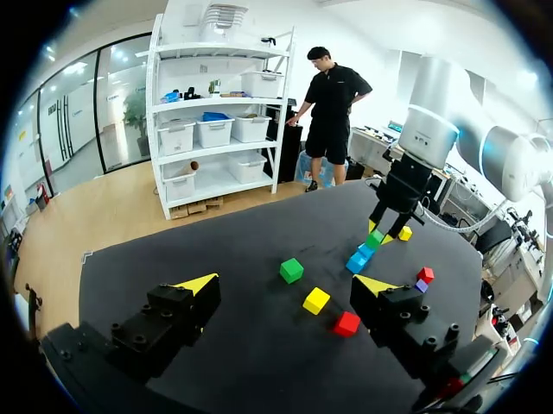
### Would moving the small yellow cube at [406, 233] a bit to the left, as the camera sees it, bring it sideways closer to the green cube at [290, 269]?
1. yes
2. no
1

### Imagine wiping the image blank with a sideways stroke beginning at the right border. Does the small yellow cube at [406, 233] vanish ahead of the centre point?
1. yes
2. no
1

